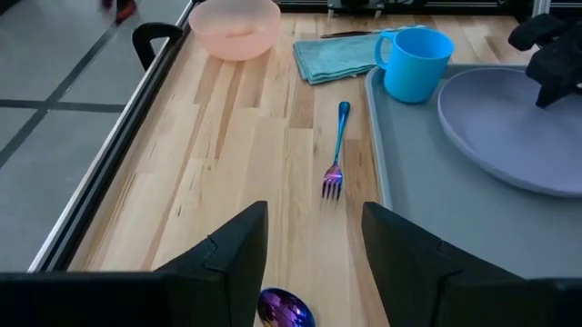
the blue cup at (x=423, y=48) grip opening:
107 millimeters
